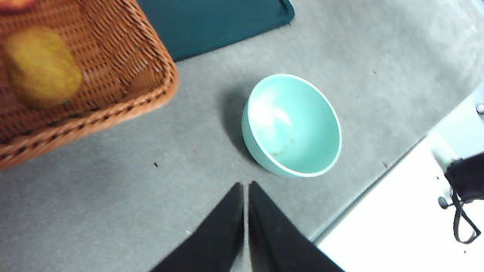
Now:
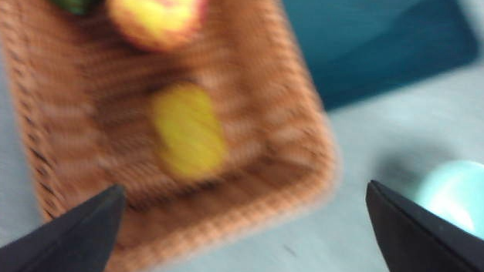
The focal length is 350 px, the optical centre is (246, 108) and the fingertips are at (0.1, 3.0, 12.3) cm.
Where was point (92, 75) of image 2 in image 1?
out of view
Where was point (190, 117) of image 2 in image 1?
[44, 48]
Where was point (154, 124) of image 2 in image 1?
[9, 55]
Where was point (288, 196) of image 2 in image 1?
[142, 103]
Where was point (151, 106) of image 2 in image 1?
[6, 43]
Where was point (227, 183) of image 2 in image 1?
[90, 113]
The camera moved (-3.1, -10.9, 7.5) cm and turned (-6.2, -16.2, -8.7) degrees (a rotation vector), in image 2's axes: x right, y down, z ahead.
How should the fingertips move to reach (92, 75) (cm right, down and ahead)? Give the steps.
Match in image 1: out of view, so can't triangulate
Estimated depth ≈ 28.3 cm
Right of the camera = (x − centre x) × depth / focal length = (92 − 246) × 28.3 / 350 = -12.5 cm
Down from the camera = (y − centre y) × depth / focal length = (75 − 108) × 28.3 / 350 = -2.7 cm
From the fingertips = (right, down, depth) − fingertips = (-12.5, -2.7, 28.3) − (0.1, 3.0, 12.3) = (-12.6, -5.7, 16.0) cm
If I closed now, would that point be between the fingertips? no
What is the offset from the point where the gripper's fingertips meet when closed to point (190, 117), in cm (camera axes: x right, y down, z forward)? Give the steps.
Match in image 1: (44, 48)
Lens distortion: small
Corrected for the turn = (44, 48) rotated by (6.2, 16.2, 8.7) degrees = (169, -4)
Shift in y = -4 − 117 = -121 px
Pixels from centre = -4 − 108 = -112 px
Depth = (focal length × move down − pixels from centre × move ahead) / shift = (350 × (-10.9) − (-112) × 7.5) / (-121) = (-3815 − (-840)) / (-121) = -2975 / (-121) = 24.6 cm
Right of the camera = (x − centre x) × depth / focal length = (190 − 246) × 24.6 / 350 = -3.9 cm
Down from the camera = (y − centre y) × depth / focal length = (117 − 108) × 24.6 / 350 = 0.6 cm
From the fingertips = (right, down, depth) − fingertips = (-3.9, 0.6, 24.6) − (0.1, 3.0, 12.3) = (-4.0, -2.4, 12.3) cm
If I closed now, would that point be between the fingertips? no
